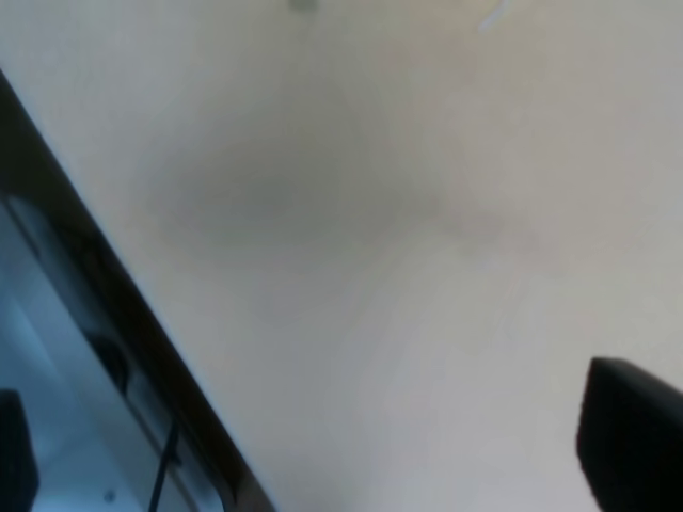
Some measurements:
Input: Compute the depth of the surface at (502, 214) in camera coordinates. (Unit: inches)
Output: 16.2 in.
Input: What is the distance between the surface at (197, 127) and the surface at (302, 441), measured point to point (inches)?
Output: 8.0 in.
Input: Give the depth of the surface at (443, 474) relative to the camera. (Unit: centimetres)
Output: 37.3 cm.
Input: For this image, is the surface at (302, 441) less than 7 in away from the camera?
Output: Nope.
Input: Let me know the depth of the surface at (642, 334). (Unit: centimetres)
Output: 40.1 cm.
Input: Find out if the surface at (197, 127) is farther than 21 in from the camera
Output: Nope.
